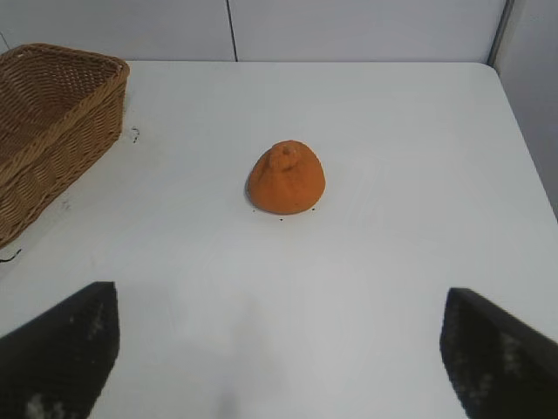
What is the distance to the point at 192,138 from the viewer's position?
1.865 ft

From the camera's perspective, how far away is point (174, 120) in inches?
23.52

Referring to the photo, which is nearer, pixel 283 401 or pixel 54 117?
pixel 283 401

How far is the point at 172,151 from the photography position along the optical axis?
55.0 centimetres

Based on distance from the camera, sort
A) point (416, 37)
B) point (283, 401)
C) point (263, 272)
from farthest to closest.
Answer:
point (416, 37), point (263, 272), point (283, 401)

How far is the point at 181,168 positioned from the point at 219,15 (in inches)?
10.47

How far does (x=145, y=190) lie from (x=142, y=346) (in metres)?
0.191

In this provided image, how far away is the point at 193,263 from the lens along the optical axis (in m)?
0.428

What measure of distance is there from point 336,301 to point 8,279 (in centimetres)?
30.3

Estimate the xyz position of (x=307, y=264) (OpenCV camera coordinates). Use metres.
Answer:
(0.024, 0.062, 0.424)

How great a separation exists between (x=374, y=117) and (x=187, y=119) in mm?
248

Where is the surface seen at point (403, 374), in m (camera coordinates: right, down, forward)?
(0.094, 0.135, 0.348)

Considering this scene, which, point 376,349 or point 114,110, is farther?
point 114,110

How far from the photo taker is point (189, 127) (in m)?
0.587

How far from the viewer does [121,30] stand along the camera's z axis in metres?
0.683

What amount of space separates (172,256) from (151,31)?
40.6 cm

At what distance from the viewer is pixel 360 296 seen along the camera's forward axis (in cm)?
39.9

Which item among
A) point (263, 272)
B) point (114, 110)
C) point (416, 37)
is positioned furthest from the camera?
point (416, 37)

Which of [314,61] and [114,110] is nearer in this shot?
[114,110]

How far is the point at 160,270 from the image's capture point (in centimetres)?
42.3

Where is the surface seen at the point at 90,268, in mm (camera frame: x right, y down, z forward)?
(-181, 65, 425)

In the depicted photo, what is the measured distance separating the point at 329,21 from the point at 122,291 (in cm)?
47.1

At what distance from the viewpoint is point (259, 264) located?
0.426 m
